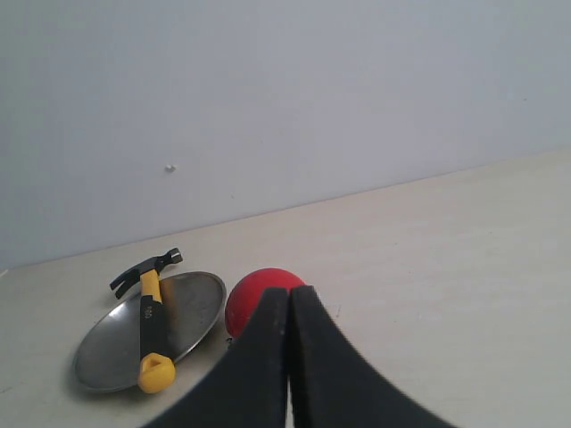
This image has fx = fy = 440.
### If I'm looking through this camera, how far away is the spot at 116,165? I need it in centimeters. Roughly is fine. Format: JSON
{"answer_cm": 78}

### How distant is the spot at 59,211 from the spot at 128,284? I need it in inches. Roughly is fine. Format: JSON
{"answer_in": 13}

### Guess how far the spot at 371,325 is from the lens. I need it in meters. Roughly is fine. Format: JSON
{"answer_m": 0.43}

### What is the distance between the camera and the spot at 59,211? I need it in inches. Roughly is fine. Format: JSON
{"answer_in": 34}

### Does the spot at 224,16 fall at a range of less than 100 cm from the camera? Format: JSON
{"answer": true}

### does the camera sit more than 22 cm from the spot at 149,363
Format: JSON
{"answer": true}

